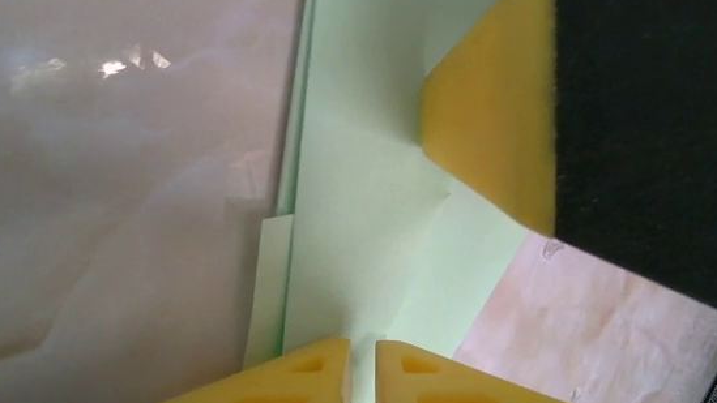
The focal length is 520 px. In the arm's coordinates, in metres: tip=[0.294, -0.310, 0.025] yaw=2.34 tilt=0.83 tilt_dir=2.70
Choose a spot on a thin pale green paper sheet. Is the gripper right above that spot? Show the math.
Thin pale green paper sheet: pixel (400, 251)
Spot straight below the gripper: (332, 345)
Gap right in the picture ≈ 0.019 m
Gap up in the picture ≈ 0.015 m
Picture right, in the arm's axes = (cos(yaw), sin(yaw)) = (cos(2.34), sin(2.34)) = (-0.696, 0.718)
Picture up, in the arm's axes = (-sin(yaw), cos(yaw)) = (-0.718, -0.696)
Move = gap right · picture right + gap up · picture up = 0.019 · (-0.696, 0.718) + 0.015 · (-0.718, -0.696) = (-0.024, 0.003) m
Goal = tip + move = (0.294, -0.310) + (-0.024, 0.003) = (0.270, -0.307) m
Length of the move = √((-0.024)² + 0.003²) = 0.024 m
Lined up (within 0.02 m)? 0.024 ≥ 0.02, so no
